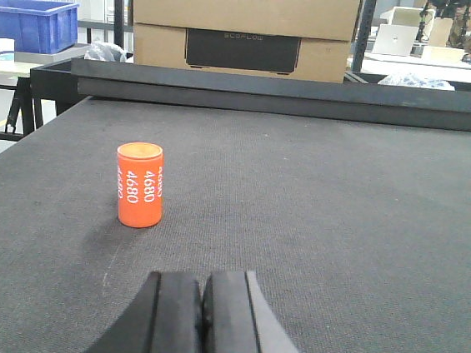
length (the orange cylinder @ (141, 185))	8.8 centimetres
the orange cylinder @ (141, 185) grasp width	4.4 centimetres
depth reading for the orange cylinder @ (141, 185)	40.8 centimetres
